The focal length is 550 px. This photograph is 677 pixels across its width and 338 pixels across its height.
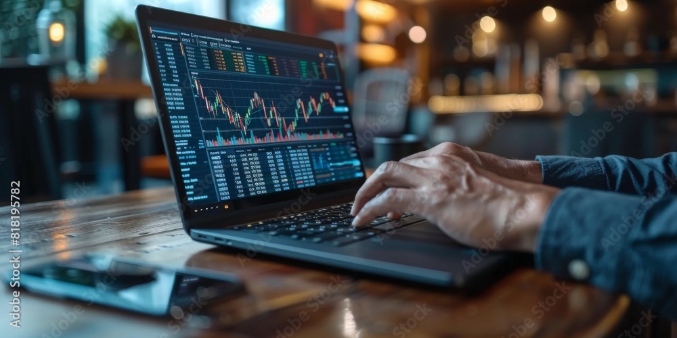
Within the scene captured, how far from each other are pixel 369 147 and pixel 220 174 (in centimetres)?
217

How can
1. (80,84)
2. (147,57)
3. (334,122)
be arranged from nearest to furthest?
(147,57) → (334,122) → (80,84)

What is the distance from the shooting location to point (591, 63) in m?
4.95

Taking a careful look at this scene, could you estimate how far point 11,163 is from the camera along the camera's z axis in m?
1.49

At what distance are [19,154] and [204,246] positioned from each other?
1.31 m

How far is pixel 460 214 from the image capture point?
1.53ft

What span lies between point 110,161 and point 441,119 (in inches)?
149

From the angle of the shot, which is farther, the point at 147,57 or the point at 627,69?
the point at 627,69

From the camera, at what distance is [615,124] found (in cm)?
209

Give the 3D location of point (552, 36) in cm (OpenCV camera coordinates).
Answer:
(218, -134, 555)

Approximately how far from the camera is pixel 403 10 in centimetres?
617

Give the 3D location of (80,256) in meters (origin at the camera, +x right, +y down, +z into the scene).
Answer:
(-0.23, 0.08, 0.48)

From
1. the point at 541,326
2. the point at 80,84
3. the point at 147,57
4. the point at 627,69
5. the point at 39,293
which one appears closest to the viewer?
the point at 541,326

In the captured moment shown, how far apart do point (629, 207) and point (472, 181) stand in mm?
125

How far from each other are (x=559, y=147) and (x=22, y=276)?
15.2ft

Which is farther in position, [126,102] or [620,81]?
[620,81]

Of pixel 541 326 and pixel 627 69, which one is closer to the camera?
pixel 541 326

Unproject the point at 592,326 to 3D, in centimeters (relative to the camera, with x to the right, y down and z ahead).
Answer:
(16, 10, 34)

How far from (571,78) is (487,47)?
0.99 metres

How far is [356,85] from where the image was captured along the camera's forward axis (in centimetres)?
550

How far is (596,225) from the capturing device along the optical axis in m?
0.43

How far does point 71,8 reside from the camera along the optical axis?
3312 millimetres

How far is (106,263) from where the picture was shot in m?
0.44
